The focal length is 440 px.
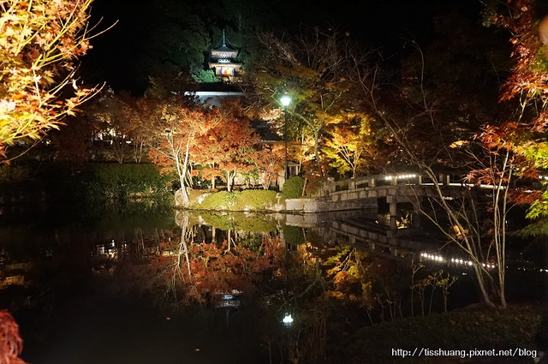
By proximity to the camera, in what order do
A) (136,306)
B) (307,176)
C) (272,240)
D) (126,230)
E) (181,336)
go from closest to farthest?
(181,336) → (136,306) → (272,240) → (126,230) → (307,176)

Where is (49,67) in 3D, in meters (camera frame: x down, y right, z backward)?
(-1.39, -2.73, -5.36)

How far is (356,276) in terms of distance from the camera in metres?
11.0

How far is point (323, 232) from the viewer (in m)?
17.8

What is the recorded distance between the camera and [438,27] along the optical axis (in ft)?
49.4

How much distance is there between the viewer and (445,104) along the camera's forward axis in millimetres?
13867

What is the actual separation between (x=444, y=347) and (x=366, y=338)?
1153 mm

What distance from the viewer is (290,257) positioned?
44.3 ft

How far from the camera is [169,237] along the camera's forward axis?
57.5 feet

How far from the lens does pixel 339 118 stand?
21.7 metres

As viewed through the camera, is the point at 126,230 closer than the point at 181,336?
No

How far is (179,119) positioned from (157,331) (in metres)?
19.3

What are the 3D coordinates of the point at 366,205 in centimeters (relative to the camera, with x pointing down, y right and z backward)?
(131, 506, -2405)

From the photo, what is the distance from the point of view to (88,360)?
21.2ft

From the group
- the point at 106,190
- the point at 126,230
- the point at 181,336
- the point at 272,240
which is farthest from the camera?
the point at 106,190

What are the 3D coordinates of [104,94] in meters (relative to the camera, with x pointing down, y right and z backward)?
(-7.17, -13.88, -36.25)

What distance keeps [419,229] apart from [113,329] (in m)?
13.5

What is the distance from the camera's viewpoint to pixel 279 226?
64.6 ft

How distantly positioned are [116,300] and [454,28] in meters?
13.1

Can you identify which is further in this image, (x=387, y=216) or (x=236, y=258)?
(x=387, y=216)

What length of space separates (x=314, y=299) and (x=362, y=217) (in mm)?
13359

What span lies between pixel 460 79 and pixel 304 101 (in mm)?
9460
